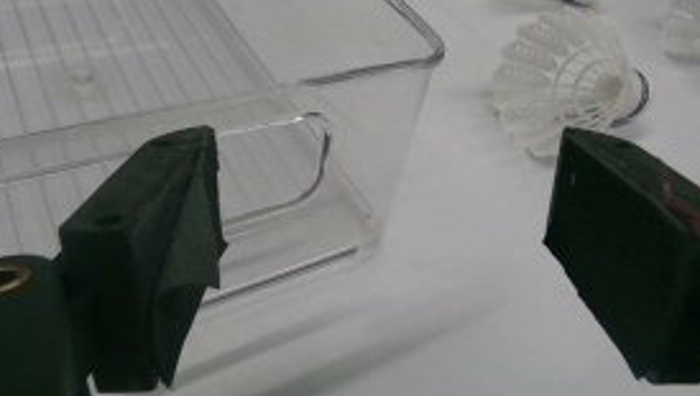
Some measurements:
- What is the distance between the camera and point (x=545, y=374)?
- approximately 171 mm
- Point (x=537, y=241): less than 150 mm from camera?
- no
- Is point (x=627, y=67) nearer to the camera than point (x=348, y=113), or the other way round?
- point (x=348, y=113)
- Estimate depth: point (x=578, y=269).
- approximately 99 mm
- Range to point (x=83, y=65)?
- approximately 243 mm
